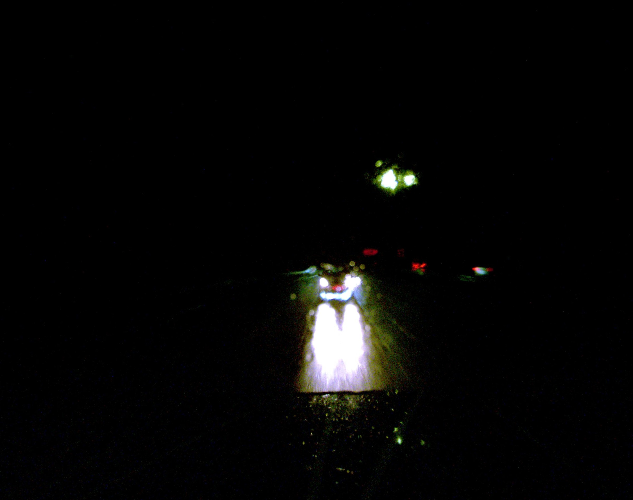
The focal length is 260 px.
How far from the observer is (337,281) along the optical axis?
11685mm

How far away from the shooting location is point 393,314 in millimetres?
7788

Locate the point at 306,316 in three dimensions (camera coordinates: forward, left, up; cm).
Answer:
(799, 32, -208)

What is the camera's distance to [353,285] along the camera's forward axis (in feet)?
38.3

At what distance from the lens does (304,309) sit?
30.6 ft

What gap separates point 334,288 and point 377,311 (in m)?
2.93

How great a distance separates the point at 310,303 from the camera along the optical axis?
1080 cm

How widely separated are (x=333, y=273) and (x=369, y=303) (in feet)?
7.87

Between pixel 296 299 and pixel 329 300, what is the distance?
167 centimetres

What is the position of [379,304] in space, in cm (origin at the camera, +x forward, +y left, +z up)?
(961, -240, -209)

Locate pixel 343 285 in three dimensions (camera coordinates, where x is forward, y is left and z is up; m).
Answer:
(11.51, -1.23, -1.63)

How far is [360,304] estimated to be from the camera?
32.4 ft

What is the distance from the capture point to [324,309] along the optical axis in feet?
35.5

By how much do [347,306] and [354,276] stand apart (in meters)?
2.81

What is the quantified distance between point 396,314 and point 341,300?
11.4ft

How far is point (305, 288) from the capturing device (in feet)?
55.0

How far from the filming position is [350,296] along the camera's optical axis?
11.8m

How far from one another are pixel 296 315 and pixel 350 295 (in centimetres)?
409
